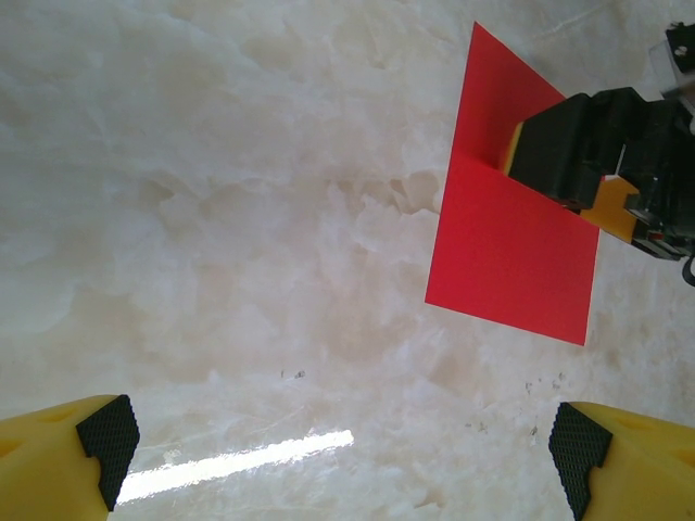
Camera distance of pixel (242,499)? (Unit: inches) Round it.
8 inches or so.

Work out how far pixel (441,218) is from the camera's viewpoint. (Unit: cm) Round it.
It's about 27 centimetres away.

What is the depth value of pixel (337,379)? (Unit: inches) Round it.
About 9 inches.

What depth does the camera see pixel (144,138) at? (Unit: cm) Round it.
I'd say 18 centimetres.

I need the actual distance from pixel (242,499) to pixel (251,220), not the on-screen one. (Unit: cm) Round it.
About 13 centimetres, straight-line.

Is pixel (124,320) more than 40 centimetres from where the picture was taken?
No.

